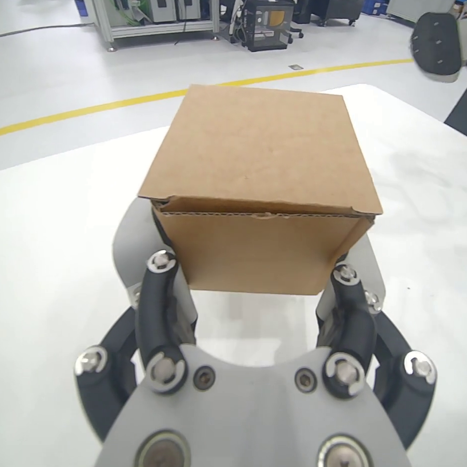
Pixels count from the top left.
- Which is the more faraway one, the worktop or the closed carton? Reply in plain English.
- As for the worktop and the closed carton, the farther away is the worktop.
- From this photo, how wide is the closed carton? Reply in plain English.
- The estimated width of the closed carton is 81 millimeters.
